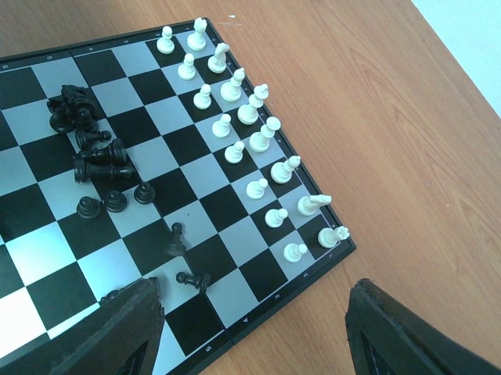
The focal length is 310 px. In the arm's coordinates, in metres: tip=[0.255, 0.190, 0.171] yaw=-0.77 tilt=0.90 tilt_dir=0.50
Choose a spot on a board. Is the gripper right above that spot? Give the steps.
Board: pixel (63, 261)
Spot straight below the gripper: (185, 304)
Offset right in the image ≈ -0.084 m
Offset up in the image ≈ 0.025 m
Image right, in the arm's axes = (cos(yaw), sin(yaw)) = (cos(-0.77), sin(-0.77)) = (0.718, -0.696)
Image up, in the arm's axes = (-sin(yaw), cos(yaw)) = (0.696, 0.718)
Move = offset right · image right + offset up · image up = -0.084 · (0.718, -0.696) + 0.025 · (0.696, 0.718) = (-0.043, 0.076) m
Target = tip + move = (0.255, 0.190) + (-0.043, 0.076) = (0.212, 0.266) m
Length of the move = √((-0.043)² + 0.076²) = 0.087 m
Lined up (within 0.02 m)? 0.087 ≥ 0.02, so no
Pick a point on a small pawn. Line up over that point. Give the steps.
Small pawn: pixel (221, 129)
Spot straight below the gripper: (185, 304)
Offset right in the image ≈ 0.016 m
Offset up in the image ≈ 0.145 m
Image right, in the arm's axes = (cos(yaw), sin(yaw)) = (cos(-0.77), sin(-0.77)) = (0.718, -0.696)
Image up, in the arm's axes = (-sin(yaw), cos(yaw)) = (0.696, 0.718)
Move = offset right · image right + offset up · image up = 0.016 · (0.718, -0.696) + 0.145 · (0.696, 0.718) = (0.112, 0.093) m
Target = tip + move = (0.255, 0.190) + (0.112, 0.093) = (0.367, 0.283) m
Length of the move = √(0.112² + 0.093²) = 0.146 m
Already lined up (within 0.02 m)? 0.146 ≥ 0.02, so no
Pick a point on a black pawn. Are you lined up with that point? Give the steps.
Black pawn: pixel (89, 207)
Spot straight below the gripper: (185, 304)
Offset right in the image ≈ -0.073 m
Offset up in the image ≈ 0.059 m
Image right, in the arm's axes = (cos(yaw), sin(yaw)) = (cos(-0.77), sin(-0.77)) = (0.718, -0.696)
Image up, in the arm's axes = (-sin(yaw), cos(yaw)) = (0.696, 0.718)
Move = offset right · image right + offset up · image up = -0.073 · (0.718, -0.696) + 0.059 · (0.696, 0.718) = (-0.011, 0.093) m
Target = tip + move = (0.255, 0.190) + (-0.011, 0.093) = (0.244, 0.283) m
Length of the move = √((-0.011)² + 0.093²) = 0.094 m
Lined up (within 0.02 m)? 0.094 ≥ 0.02, so no
